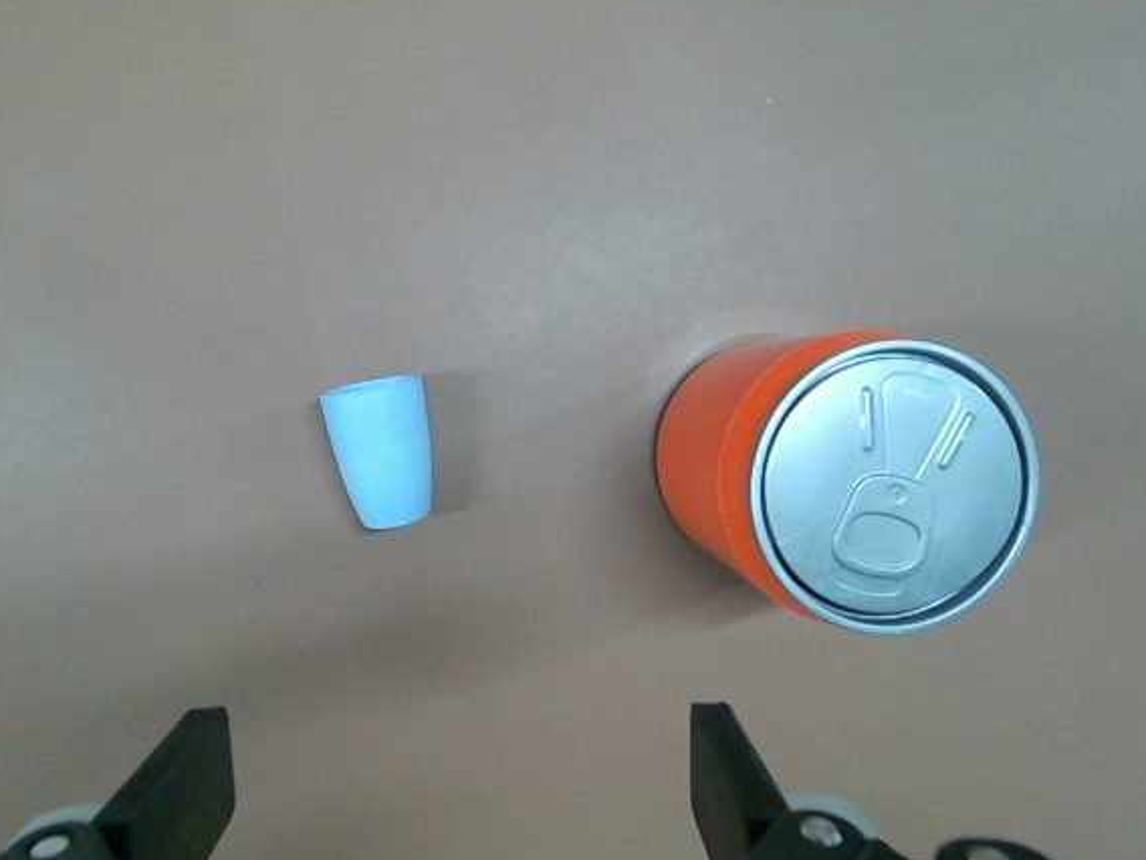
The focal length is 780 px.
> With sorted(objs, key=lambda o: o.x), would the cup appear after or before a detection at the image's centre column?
before
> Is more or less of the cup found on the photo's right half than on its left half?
less
